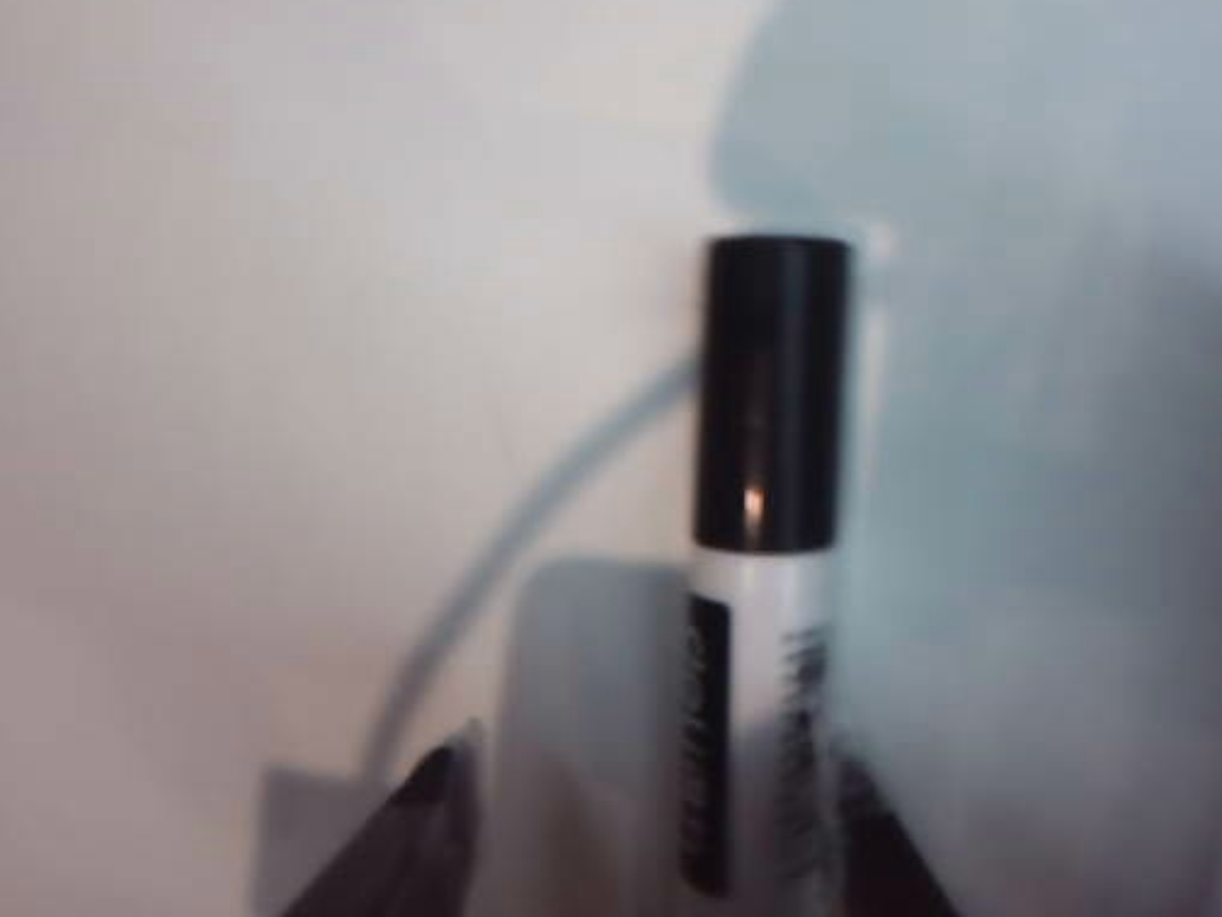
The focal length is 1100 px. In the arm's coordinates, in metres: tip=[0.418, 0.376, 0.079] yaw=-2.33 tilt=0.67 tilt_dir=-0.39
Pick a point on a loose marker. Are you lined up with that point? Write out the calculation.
Loose marker: at (767, 481)
Going straight down, the gripper lands at: (709, 708)
Offset right in the picture ≈ 0.007 m
Offset up in the picture ≈ 0.023 m
Picture right, in the arm's axes = (cos(yaw), sin(yaw)) = (cos(-2.33), sin(-2.33)) = (-0.688, -0.725)
Picture up, in the arm's axes = (-sin(yaw), cos(yaw)) = (0.725, -0.688)
Move = offset right · picture right + offset up · picture up = 0.007 · (-0.688, -0.725) + 0.023 · (0.725, -0.688) = (0.012, -0.021) m
Target = tip + move = (0.418, 0.376) + (0.012, -0.021) = (0.430, 0.355) m
Length of the move = √(0.012² + (-0.021)²) = 0.024 m
Lined up (within 0.02 m)? 0.024 ≥ 0.02, so no
